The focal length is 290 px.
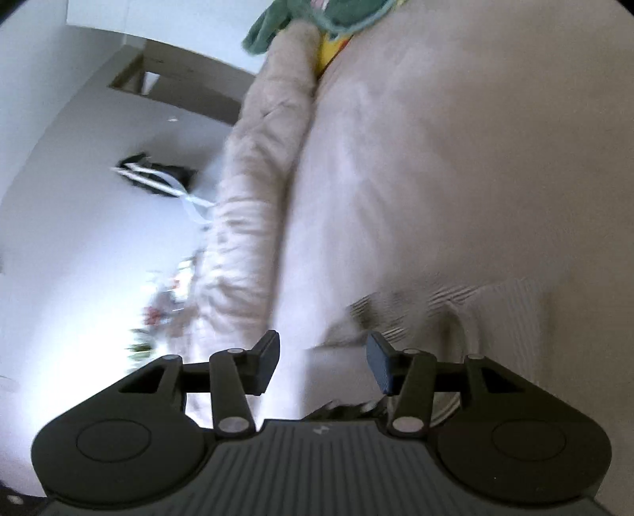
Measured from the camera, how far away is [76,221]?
5.458ft

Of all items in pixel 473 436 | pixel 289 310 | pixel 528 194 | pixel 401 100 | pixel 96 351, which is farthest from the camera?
pixel 96 351

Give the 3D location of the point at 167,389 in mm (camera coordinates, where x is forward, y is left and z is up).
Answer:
(65, 40, -31)

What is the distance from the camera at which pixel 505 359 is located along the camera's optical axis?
0.164 meters

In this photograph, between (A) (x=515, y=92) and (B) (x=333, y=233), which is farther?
(B) (x=333, y=233)

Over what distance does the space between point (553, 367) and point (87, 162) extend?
111.28 inches

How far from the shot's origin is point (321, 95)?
2.350 feet

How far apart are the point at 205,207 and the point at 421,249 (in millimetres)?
2319

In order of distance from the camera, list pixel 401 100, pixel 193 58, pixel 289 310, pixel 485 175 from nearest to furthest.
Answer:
pixel 485 175 → pixel 401 100 → pixel 289 310 → pixel 193 58

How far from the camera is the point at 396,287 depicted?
289mm

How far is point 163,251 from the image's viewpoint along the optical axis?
2054 mm

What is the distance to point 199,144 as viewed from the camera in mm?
2431

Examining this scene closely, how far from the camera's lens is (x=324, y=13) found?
61.1cm

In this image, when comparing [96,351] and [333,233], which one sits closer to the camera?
[333,233]

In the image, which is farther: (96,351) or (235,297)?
(96,351)

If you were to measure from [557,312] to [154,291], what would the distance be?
2.283 m

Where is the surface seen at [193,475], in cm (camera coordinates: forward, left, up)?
(3.9, 2.2, -3.6)

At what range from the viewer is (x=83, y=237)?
5.527ft

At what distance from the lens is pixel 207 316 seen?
1.801 ft

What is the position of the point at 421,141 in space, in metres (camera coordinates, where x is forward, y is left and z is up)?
(0.311, -0.116, 0.149)

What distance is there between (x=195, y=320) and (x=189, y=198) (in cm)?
189.1

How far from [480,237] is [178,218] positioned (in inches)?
93.63

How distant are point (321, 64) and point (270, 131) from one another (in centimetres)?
31.5
